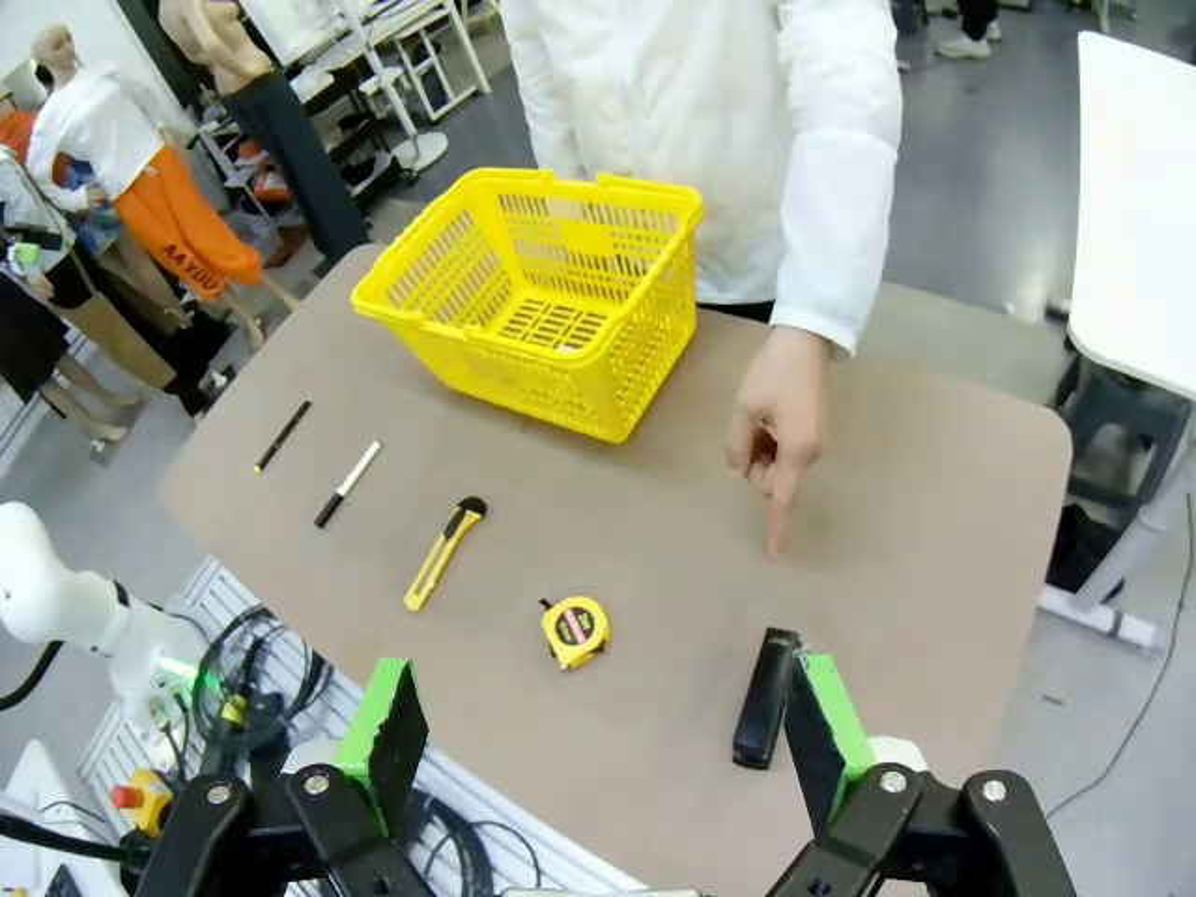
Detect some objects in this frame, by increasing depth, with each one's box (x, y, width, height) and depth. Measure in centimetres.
1. yellow tape measure: [540, 596, 71, 73]; 62.3 cm
2. white table: [1043, 34, 153, 613]; 67.0 cm
3. yellow utility knife: [404, 497, 84, 114]; 74.5 cm
4. yellow plastic basket: [353, 168, 350, 275]; 89.4 cm
5. white table: [78, 559, 567, 338]; 99.2 cm
6. mannequin: [28, 24, 269, 322]; 164.4 cm
7. mannequin: [159, 0, 211, 262]; 203.2 cm
8. orange pants: [112, 146, 150, 153]; 211.4 cm

